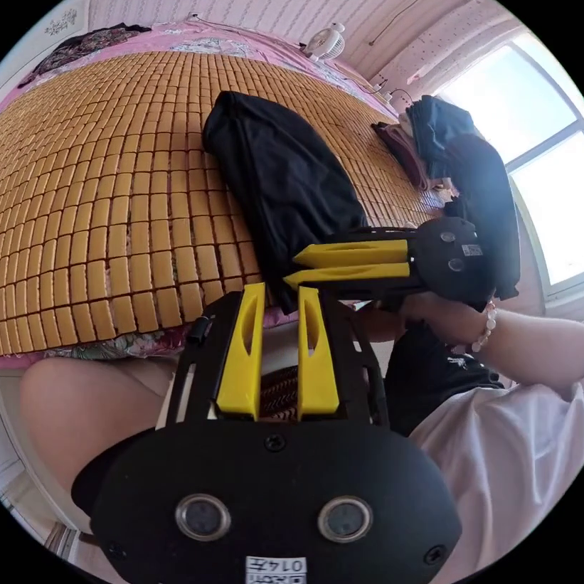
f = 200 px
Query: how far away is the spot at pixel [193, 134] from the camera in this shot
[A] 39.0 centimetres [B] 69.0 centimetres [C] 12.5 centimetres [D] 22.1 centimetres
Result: [D] 22.1 centimetres
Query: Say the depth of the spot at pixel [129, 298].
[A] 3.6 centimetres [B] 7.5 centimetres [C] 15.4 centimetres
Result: [C] 15.4 centimetres
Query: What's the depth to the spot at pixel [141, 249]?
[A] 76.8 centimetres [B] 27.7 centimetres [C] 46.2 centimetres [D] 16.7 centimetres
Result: [D] 16.7 centimetres
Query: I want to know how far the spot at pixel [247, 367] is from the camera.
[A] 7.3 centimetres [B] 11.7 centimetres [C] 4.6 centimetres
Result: [A] 7.3 centimetres
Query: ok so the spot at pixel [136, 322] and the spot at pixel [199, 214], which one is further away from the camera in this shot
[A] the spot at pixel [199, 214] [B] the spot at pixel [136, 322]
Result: [A] the spot at pixel [199, 214]
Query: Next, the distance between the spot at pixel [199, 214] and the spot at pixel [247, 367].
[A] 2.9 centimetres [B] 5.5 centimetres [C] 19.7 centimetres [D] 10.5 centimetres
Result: [C] 19.7 centimetres
